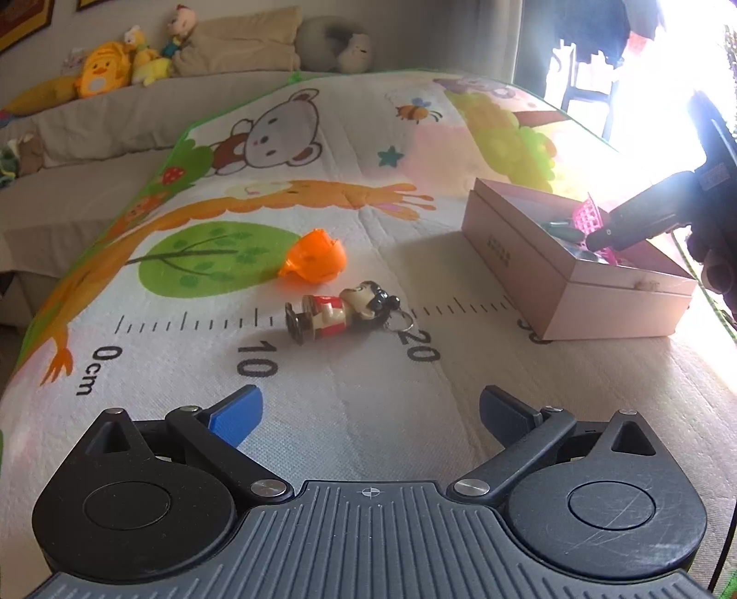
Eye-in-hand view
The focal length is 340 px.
Find the distance between the spot at pixel column 102, row 394 and the camera.
0.144 m or so.
What distance is the cartoon play mat at column 286, row 138 from the camera at?
Estimated at 0.627 m.
how far away is the figurine keychain at column 342, row 313 from the camera in this shot
The depth is 0.199 m.
Compute the depth of the spot at pixel column 500, row 208 in camera coordinates.
I'd estimate 0.300 m.
Let me know whether the orange shell at column 312, row 255 is farther from the camera than 0.1 m.
Yes
